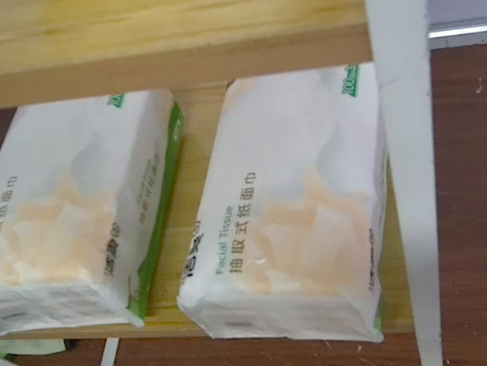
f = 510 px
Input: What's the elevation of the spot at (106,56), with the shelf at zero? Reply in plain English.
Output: Relative to the shelf, the height of the spot at (106,56) is 0.0 inches.
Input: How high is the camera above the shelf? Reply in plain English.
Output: The camera is 3.1 inches above the shelf.
